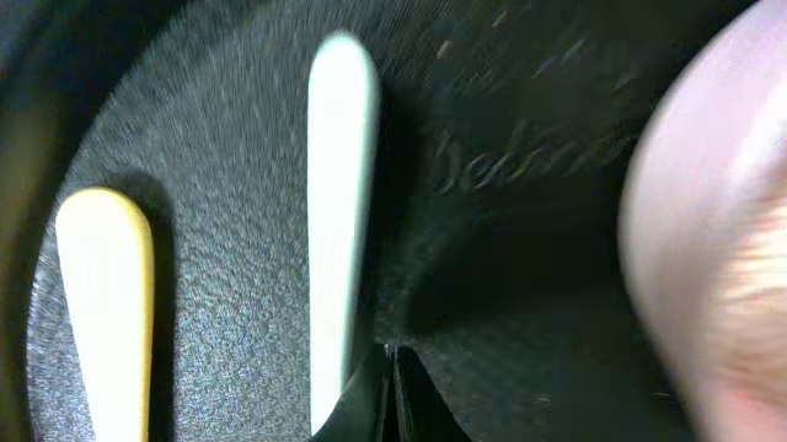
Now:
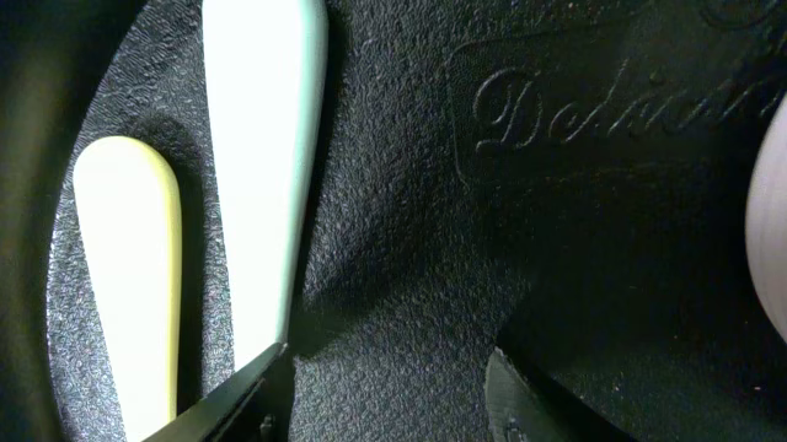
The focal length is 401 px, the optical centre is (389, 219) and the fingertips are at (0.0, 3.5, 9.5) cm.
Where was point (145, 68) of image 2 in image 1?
[123, 131]
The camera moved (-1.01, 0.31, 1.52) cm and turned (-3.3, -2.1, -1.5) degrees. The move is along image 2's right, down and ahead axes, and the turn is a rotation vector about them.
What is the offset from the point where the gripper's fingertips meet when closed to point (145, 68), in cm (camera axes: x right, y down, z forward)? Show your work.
Match in image 1: (123, 131)
Lens distortion: small
Without the rotation = (123, 131) rotated by (3.3, 2.1, 1.5) degrees = (143, 102)
Disparity in y = 102 - 68 = 34 px
Pixels from centre = 102 - 219 = -117 px
Depth = (focal length * move down - pixels from centre * move ahead) / disparity = (401 * 0.31 - (-117) * 1.52) / 34 = (124.31 - (-177.84)) / 34 = 302.15 / 34 = 8.9 cm
Right of the camera = (x - centre x) * depth / focal length = (145 - 389) * 8.9 / 401 = -5.4 cm
Down from the camera = (y - centre y) * depth / focal length = (68 - 219) * 8.9 / 401 = -3.4 cm
Offset = (right, down, depth) - fingertips = (-5.4, -3.4, 8.9) - (0.0, 3.5, 9.5) = (-5.4, -6.9, -0.6) cm
If I closed now, would that point be between the fingertips? no
